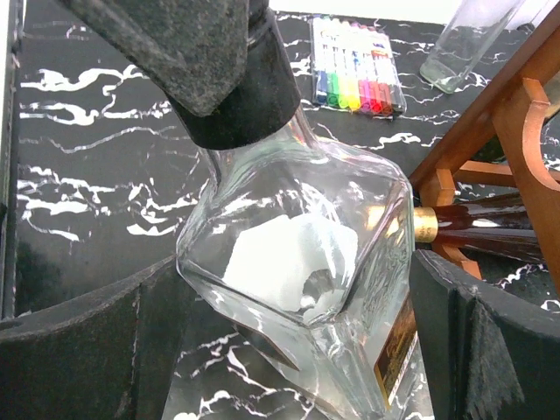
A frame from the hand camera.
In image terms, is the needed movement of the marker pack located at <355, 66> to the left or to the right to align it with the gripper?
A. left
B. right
A
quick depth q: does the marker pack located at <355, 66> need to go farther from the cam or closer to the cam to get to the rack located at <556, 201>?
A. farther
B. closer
B
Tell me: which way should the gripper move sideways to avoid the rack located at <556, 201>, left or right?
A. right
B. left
B
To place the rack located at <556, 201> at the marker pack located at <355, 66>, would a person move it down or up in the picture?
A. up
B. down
A
